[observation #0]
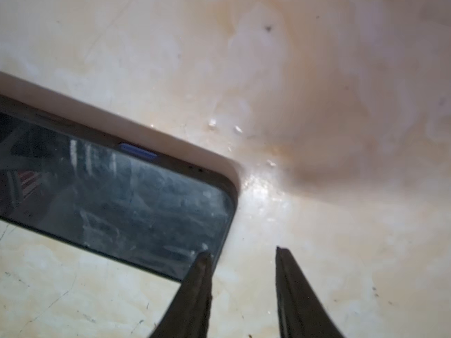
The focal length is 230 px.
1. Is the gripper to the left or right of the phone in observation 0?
right
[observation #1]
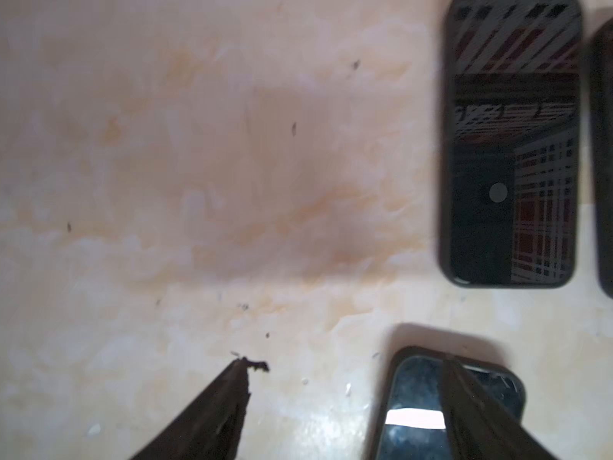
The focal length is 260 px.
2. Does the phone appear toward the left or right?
right
